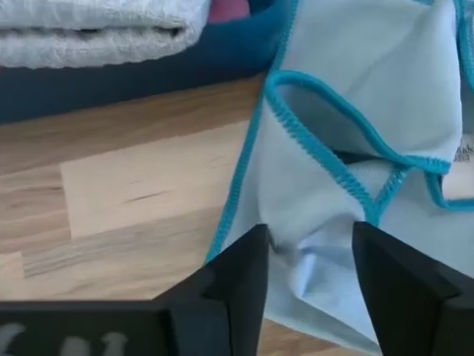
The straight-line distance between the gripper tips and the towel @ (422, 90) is 3.8 in.
